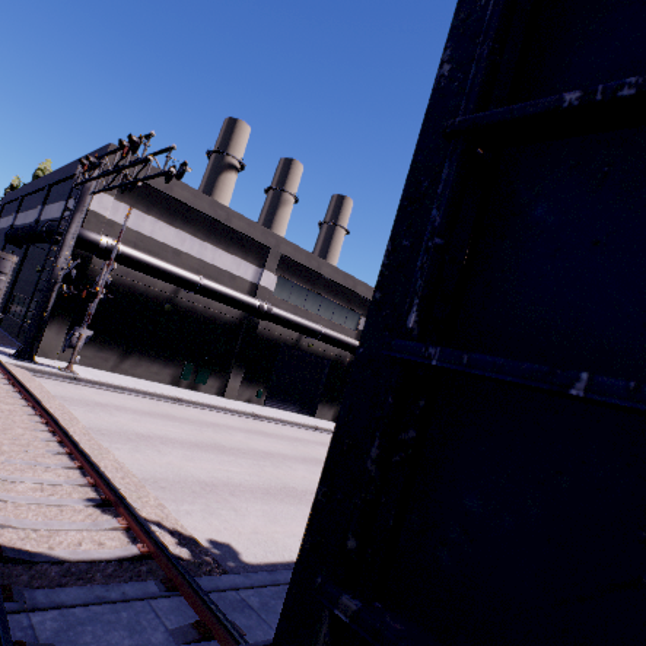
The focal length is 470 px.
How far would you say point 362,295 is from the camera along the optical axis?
119 feet

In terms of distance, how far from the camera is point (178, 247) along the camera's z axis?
25476 millimetres

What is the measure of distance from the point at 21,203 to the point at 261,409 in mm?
26660

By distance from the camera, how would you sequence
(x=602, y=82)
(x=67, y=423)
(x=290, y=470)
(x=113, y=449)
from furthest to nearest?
(x=290, y=470) > (x=67, y=423) > (x=113, y=449) > (x=602, y=82)

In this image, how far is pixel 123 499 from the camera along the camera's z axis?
23.7 feet

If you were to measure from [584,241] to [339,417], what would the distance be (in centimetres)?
70

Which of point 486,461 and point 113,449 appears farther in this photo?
point 113,449

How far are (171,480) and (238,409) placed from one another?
14.9 meters

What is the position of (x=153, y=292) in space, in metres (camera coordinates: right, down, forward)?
(-9.35, -1.67, 24.78)

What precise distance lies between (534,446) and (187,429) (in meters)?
17.0

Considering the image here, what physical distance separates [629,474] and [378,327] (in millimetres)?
619

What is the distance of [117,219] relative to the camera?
75.3 ft

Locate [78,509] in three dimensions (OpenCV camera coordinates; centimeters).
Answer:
(-380, 288, 693)

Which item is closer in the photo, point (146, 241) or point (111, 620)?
point (111, 620)

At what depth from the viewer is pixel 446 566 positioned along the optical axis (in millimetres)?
995

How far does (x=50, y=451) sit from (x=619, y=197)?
1067 cm

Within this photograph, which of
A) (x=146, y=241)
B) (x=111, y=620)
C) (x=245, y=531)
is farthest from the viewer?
(x=146, y=241)

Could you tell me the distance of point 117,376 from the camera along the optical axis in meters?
22.7

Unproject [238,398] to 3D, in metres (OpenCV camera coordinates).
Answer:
(-5.58, 4.87, 29.64)

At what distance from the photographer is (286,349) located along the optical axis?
32.3 metres

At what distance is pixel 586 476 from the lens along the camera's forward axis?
0.88 m

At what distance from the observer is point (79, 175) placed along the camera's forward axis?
1915 centimetres
